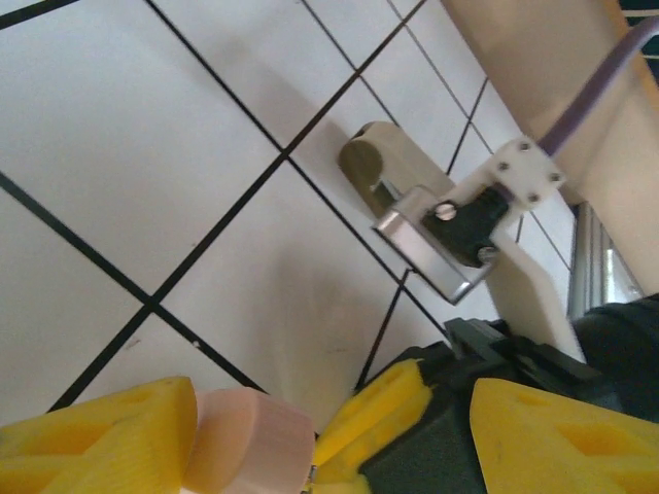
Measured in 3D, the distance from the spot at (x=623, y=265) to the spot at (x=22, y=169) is 0.67 m.
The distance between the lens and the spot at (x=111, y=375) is 0.13 m.
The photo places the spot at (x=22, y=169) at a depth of 0.13 m.
